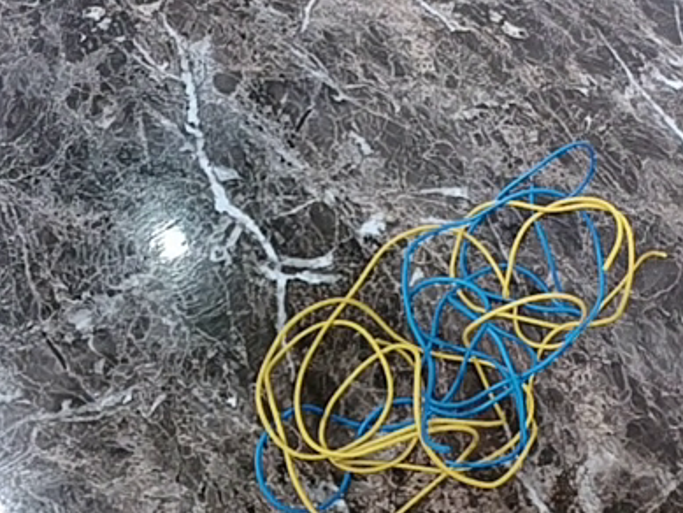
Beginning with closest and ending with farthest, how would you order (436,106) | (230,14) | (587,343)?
(587,343) < (436,106) < (230,14)

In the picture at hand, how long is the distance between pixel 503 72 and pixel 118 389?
25.8cm

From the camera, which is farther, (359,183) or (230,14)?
(230,14)

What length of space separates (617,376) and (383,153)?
15.3cm

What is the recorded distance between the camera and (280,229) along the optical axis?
272mm

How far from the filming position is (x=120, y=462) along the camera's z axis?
8.77 inches

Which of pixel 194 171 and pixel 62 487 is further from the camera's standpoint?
pixel 194 171

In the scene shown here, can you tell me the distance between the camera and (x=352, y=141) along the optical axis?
29.5 centimetres

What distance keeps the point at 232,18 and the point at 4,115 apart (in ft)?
0.471

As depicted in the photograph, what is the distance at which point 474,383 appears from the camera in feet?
0.804

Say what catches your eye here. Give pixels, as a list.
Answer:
- yellow cable [371,452]

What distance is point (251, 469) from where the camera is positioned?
8.89 inches

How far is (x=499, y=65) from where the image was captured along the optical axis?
32.3 cm

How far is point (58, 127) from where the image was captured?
29.3 centimetres

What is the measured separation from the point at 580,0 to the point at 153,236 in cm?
30.7

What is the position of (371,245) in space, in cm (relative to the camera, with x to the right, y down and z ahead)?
(1.3, -0.5, 27.1)

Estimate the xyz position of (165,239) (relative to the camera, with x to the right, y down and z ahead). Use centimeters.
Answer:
(-8.0, -0.8, 26.7)

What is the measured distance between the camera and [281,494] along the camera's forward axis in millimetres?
222
